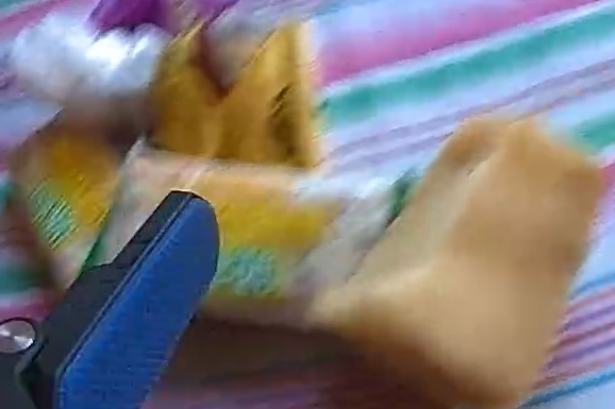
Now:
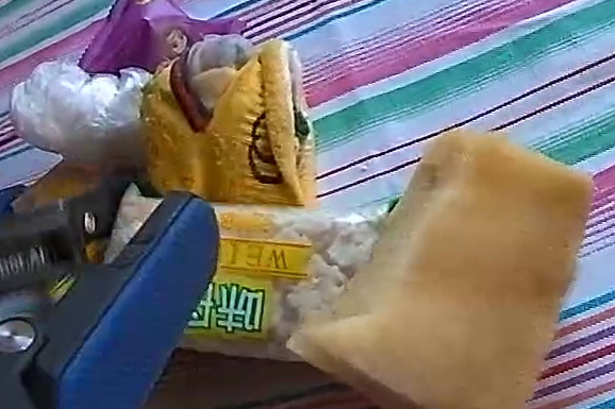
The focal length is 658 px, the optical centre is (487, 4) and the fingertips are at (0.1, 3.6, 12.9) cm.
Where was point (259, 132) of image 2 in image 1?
[280, 104]
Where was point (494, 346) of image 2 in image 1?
[511, 320]
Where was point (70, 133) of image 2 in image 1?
[75, 89]
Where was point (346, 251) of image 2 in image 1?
[356, 222]
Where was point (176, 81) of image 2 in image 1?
[197, 49]
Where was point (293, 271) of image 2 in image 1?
[305, 239]
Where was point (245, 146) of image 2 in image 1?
[265, 116]
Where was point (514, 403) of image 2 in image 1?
[527, 372]
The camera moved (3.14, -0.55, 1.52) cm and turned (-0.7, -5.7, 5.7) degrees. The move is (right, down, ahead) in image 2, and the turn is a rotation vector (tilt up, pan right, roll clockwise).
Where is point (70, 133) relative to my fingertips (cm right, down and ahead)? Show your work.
Same point in image 1: (75, 89)
Lens distortion: too large to triangulate
Depth by eye ~ 21.9 cm
Right of the camera ~ -16.6 cm
Down from the camera ~ 5.1 cm
Offset = (right, down, depth) - fingertips = (-16.6, 5.1, 21.9) - (0.1, 3.6, 12.9) = (-16.7, 1.5, 9.0) cm
Would the fingertips close on that exact spot? no
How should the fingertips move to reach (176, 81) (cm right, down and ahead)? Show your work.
Same point in image 1: (197, 49)
Lens distortion: too large to triangulate
Depth by eye ~ 21.0 cm
Right of the camera ~ -10.9 cm
Down from the camera ~ 2.7 cm
Offset = (right, down, depth) - fingertips = (-10.9, 2.7, 21.0) - (0.1, 3.6, 12.9) = (-11.0, -0.9, 8.1) cm
Would the fingertips close on that exact spot? no
